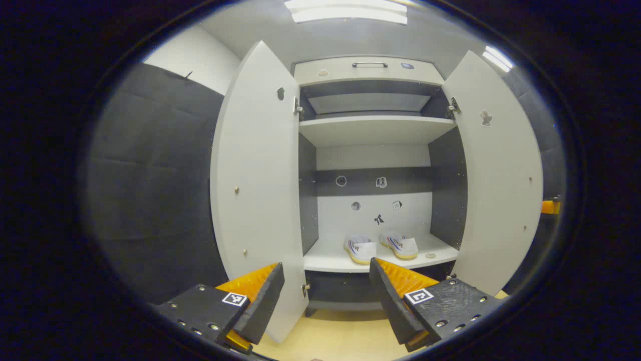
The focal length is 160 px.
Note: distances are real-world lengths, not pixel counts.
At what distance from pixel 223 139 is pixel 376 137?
518 mm

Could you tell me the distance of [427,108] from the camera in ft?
1.669

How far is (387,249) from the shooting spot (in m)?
0.475

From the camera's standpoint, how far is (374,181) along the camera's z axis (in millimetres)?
645

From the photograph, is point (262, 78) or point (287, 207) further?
point (287, 207)

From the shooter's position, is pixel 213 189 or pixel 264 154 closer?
pixel 213 189

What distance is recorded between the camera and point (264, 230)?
263 millimetres

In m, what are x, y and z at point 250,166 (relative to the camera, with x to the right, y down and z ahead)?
(-0.114, -0.028, 0.241)

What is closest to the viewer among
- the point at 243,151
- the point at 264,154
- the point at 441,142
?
the point at 243,151

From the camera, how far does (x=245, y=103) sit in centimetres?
21.7

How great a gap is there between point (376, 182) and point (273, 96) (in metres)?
0.531

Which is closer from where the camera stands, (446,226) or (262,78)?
(262,78)

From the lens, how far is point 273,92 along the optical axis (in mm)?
303

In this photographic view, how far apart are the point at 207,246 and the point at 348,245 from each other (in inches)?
34.31

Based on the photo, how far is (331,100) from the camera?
575 millimetres

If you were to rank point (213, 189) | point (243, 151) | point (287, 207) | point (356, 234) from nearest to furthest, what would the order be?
1. point (213, 189)
2. point (243, 151)
3. point (287, 207)
4. point (356, 234)

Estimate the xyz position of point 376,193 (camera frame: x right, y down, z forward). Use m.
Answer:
(0.236, 0.058, 0.641)

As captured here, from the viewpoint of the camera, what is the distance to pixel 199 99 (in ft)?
2.367

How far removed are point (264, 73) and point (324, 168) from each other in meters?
0.493

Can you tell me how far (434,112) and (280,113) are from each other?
0.584 metres

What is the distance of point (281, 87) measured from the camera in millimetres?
339

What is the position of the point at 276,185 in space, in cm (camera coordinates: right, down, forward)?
(-9.2, 1.0, 32.1)

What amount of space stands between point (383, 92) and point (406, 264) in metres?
0.663
